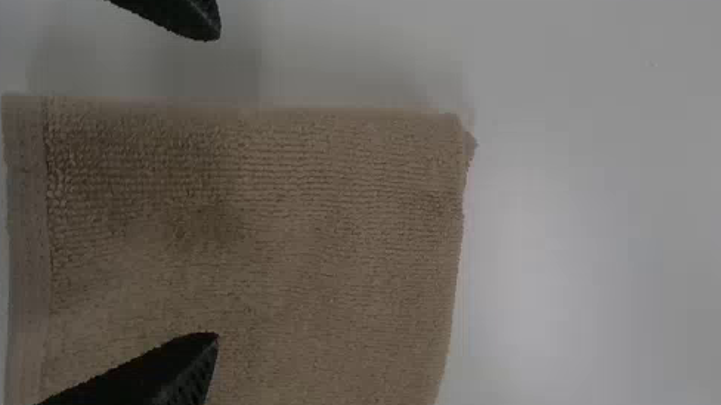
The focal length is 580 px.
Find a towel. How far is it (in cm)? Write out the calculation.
Location: (274, 265)
Edge pixels: (9, 317), (449, 335)
Size in the image = √((449 - 9)² + (335 - 317)²) = 440 px
Actual size ≈ 17.6 cm
Distance = focal length · actual size / size in the image = 580 · 17.6 / 440 = 23.2 cm
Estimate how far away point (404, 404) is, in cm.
28.1
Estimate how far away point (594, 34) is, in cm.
29.9
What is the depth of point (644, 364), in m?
0.42
